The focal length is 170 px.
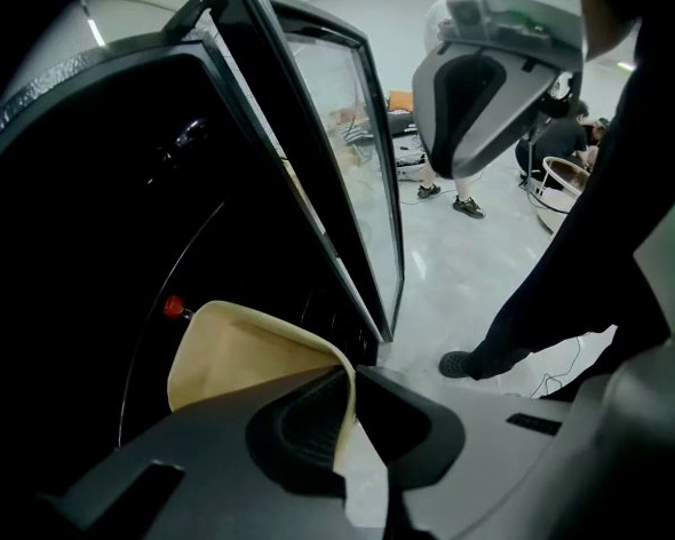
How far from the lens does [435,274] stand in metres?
0.973

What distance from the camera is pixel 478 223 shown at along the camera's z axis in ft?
3.479

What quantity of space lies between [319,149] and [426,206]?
4.770 feet

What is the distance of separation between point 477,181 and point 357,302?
72.33 inches

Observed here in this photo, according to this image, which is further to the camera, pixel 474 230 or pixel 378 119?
pixel 474 230

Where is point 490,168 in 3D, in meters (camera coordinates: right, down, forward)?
(1.673, -1.164, 1.371)

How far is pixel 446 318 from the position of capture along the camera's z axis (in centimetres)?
81.0

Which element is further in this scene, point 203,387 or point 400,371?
point 400,371

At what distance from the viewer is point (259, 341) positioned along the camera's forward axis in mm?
141

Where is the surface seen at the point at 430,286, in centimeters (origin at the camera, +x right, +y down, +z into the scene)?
(55.3, 9.5, 94.0)

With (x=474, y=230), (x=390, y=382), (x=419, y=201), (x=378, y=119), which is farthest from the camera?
(x=419, y=201)

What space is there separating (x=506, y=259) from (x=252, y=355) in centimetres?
138.0

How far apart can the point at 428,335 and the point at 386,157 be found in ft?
2.728

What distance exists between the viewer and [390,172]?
19.18 inches

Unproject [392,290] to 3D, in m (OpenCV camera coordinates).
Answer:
(0.294, 0.106, 0.882)

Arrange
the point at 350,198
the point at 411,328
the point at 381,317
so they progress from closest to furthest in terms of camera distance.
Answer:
the point at 350,198 → the point at 381,317 → the point at 411,328

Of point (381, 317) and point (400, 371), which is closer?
point (381, 317)

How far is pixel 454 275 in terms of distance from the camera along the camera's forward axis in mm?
925

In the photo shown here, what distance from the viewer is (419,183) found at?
1.536 metres

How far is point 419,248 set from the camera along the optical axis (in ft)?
3.648

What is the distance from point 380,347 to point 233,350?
2.759 feet

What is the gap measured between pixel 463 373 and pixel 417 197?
142.1cm

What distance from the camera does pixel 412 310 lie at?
35.39 inches
